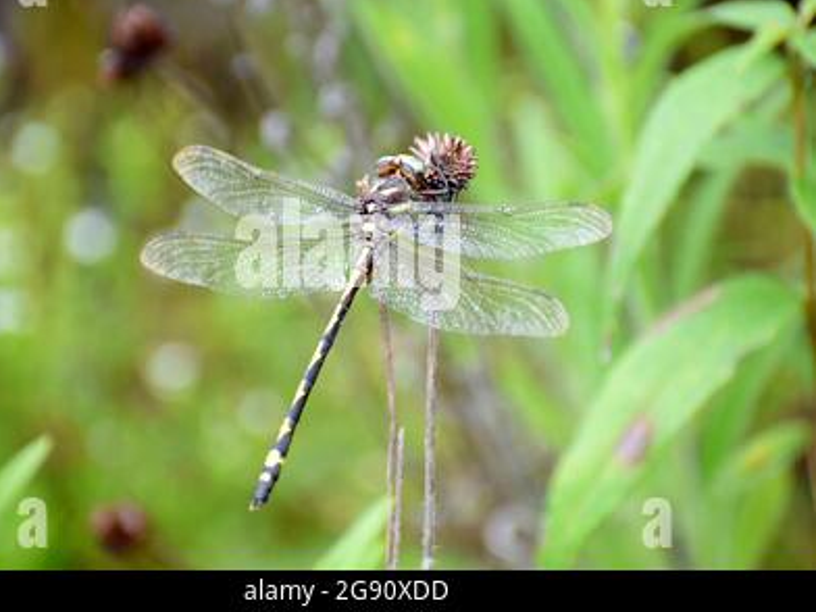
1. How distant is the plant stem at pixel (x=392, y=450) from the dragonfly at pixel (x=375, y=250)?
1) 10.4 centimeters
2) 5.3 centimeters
2
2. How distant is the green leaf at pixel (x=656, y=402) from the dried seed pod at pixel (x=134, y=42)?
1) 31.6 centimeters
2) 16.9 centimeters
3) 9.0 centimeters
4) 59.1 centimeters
2
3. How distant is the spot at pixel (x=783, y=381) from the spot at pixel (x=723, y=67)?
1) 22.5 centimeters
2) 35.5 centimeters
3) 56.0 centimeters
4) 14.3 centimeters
1
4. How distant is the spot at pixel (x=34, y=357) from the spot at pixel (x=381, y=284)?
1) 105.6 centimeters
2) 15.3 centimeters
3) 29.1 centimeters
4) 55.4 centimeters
3
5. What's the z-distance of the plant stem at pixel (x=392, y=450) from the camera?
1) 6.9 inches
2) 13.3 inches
2
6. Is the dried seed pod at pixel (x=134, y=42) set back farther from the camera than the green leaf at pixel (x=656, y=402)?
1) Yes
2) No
1
